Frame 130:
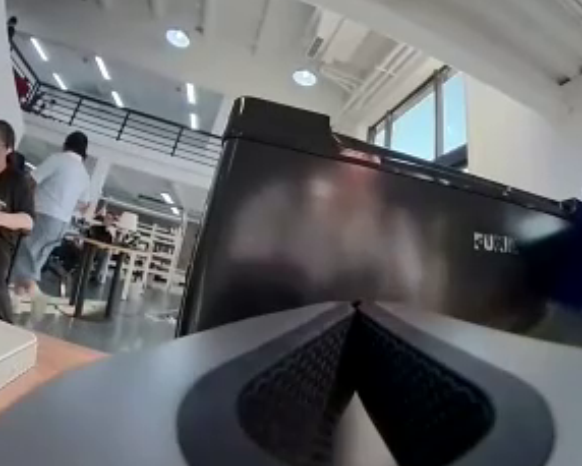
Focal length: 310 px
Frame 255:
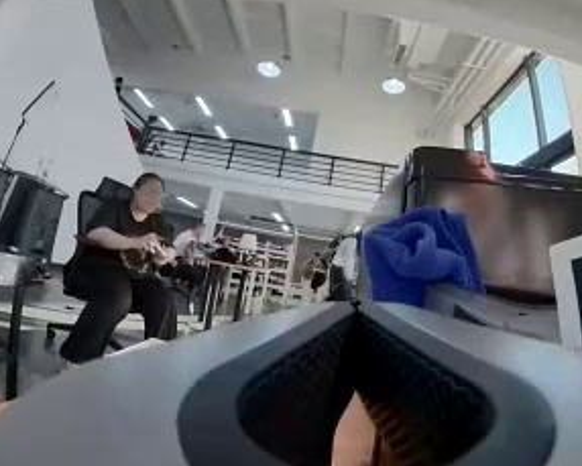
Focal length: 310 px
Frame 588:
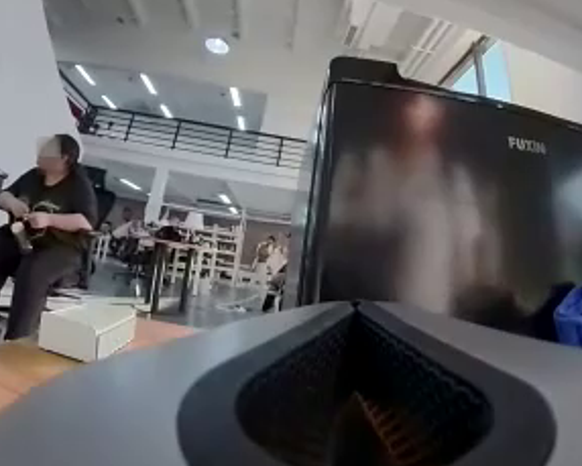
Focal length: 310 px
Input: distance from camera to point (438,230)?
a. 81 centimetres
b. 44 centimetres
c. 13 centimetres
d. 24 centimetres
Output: d
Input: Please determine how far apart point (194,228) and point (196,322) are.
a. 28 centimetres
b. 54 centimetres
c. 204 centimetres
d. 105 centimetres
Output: d
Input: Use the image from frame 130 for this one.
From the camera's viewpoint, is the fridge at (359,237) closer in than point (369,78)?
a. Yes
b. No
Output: a
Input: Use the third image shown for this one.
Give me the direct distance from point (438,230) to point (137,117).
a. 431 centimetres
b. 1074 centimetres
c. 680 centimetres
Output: c
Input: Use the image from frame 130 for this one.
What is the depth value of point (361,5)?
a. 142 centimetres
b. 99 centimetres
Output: a
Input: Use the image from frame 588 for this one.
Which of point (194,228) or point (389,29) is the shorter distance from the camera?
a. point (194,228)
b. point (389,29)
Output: a
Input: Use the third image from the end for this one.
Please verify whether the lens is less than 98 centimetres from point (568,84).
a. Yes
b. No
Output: b
